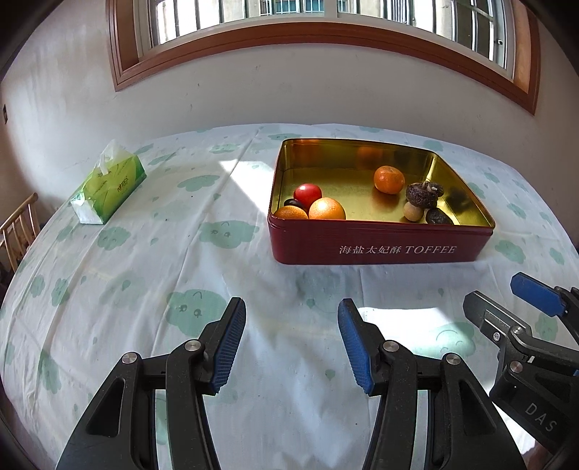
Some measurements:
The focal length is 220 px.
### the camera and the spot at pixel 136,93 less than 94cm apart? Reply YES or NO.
YES

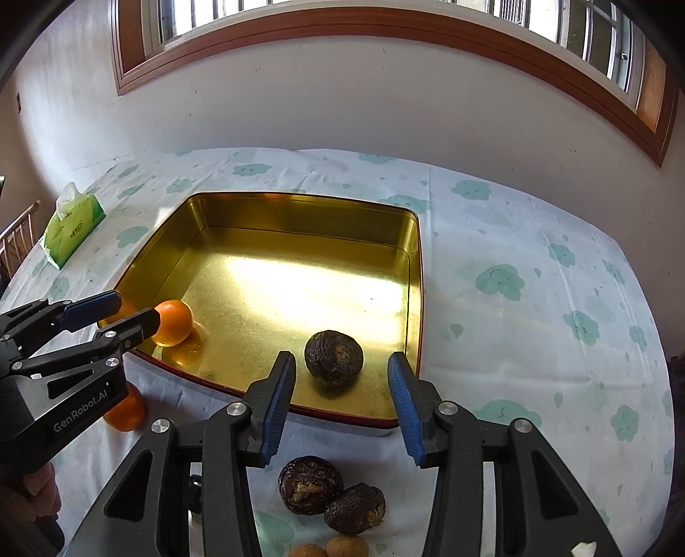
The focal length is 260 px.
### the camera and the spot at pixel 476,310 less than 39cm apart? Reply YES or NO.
YES

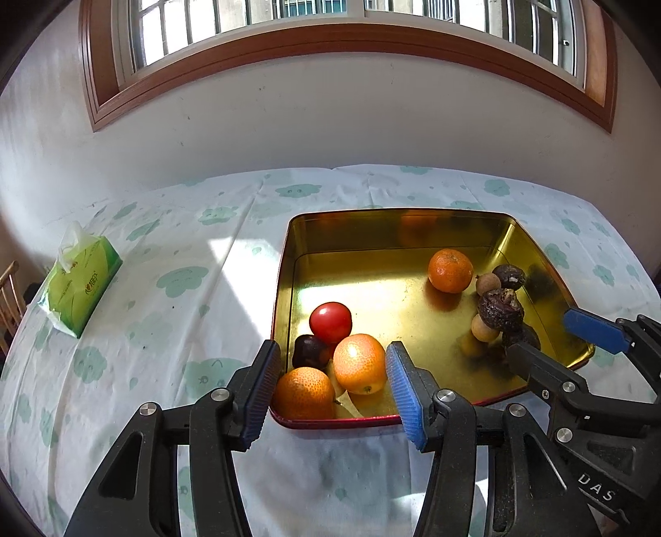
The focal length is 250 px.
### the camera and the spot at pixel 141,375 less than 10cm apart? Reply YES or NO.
NO

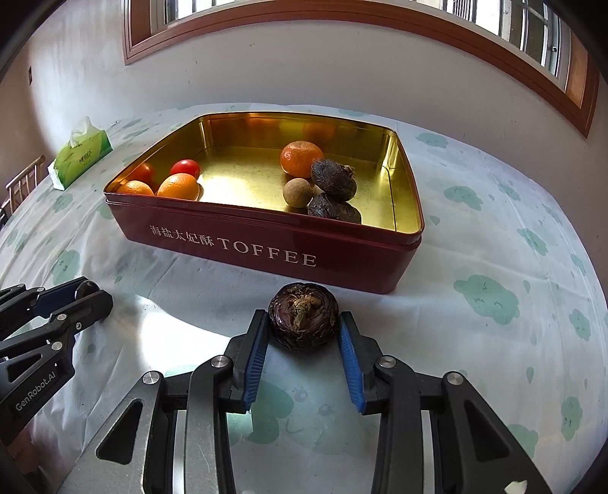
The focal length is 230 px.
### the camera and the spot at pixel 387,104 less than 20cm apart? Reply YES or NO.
NO

